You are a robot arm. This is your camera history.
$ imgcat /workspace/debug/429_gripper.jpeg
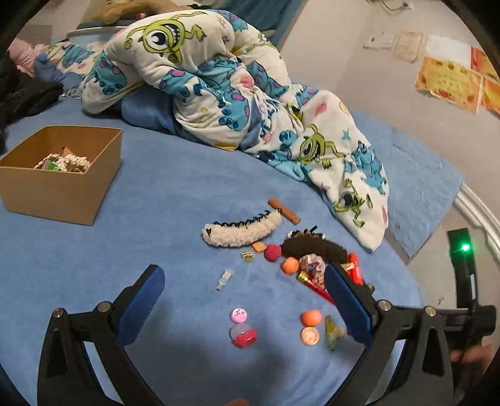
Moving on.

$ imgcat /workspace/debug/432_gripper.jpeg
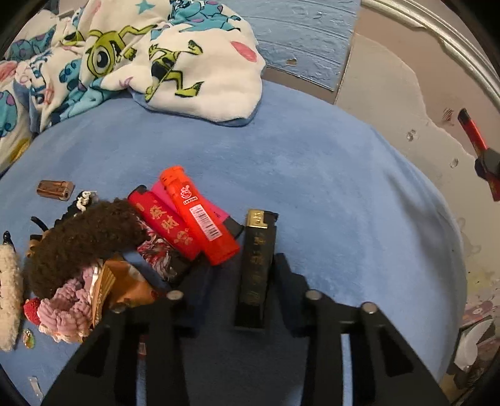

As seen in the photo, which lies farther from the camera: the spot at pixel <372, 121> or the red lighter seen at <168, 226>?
the spot at pixel <372, 121>

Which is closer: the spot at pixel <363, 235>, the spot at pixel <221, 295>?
the spot at pixel <221, 295>

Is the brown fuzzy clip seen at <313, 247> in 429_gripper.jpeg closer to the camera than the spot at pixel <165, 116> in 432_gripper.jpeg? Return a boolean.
false

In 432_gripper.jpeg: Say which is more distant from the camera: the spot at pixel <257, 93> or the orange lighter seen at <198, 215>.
the spot at pixel <257, 93>

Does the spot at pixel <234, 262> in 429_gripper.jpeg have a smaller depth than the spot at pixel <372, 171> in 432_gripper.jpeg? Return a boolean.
false

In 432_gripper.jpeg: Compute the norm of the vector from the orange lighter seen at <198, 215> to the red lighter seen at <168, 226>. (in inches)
0.9 inches

